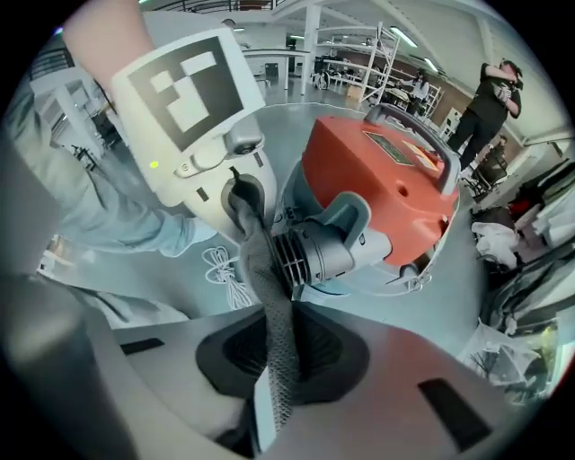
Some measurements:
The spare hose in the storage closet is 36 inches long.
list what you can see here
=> A red machine with a grey handle, a grey fabric strip, a gripper with a black-and-white marker, a white cord, plastic bags, metal racks and people in the background.
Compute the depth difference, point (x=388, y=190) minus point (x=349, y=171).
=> -2.0 cm
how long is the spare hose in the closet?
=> The spare hose is 36 inches long.
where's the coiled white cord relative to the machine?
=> The coiled white cord is on the floor next to the machine.
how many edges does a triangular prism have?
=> 9 edges
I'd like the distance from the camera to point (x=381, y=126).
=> 13.5 cm
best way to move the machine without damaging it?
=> Lift it by its top handle
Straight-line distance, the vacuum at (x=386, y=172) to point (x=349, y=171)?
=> 2.9 cm
